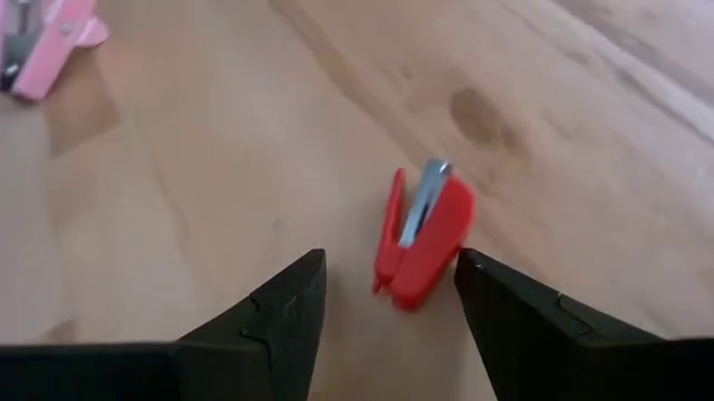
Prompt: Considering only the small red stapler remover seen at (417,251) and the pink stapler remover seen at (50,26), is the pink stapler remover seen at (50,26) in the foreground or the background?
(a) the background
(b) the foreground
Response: a

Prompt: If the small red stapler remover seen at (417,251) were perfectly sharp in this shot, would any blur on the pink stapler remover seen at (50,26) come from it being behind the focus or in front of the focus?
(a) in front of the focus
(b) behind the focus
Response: b

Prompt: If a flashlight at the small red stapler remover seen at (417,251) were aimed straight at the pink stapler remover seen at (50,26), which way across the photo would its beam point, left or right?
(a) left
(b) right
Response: a

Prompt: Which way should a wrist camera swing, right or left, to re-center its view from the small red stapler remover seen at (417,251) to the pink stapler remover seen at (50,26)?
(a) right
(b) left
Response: b

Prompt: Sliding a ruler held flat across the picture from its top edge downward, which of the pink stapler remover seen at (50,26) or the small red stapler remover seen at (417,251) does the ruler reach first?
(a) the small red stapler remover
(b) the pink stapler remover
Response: b

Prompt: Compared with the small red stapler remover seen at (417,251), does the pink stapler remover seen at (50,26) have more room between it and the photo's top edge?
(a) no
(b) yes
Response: a

